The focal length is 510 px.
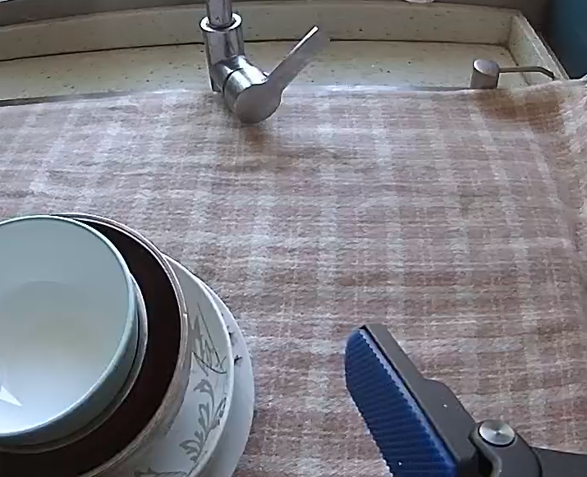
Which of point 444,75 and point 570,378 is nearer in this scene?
point 570,378

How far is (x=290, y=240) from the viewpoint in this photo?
0.366m

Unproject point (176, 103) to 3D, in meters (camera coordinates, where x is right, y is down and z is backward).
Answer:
(-0.108, -0.127, -0.457)

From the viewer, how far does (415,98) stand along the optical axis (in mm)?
462

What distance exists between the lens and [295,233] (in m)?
0.370

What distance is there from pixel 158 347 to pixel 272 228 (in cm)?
18.3

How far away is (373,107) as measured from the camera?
0.455m

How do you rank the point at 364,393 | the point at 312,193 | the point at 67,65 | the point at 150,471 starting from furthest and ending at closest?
the point at 67,65
the point at 312,193
the point at 150,471
the point at 364,393

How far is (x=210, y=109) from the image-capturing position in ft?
1.484

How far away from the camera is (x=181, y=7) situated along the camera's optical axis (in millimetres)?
543

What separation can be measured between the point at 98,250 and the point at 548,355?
0.967ft

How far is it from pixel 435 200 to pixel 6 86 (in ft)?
1.699

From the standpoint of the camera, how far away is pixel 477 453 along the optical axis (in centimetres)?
8.2

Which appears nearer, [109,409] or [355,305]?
[109,409]

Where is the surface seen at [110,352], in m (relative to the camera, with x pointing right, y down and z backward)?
(-0.068, 0.045, -0.182)

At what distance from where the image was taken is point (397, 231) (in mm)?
372

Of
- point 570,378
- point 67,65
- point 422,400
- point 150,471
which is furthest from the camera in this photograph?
point 67,65

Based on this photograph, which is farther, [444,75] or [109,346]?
[444,75]

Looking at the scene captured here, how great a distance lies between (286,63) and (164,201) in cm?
14.9

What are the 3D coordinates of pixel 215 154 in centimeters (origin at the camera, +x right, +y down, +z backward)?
(-6.4, -7.0, -41.4)

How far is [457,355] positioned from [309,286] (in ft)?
0.370

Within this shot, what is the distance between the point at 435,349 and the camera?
1.044ft

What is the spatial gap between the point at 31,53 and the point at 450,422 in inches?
26.34
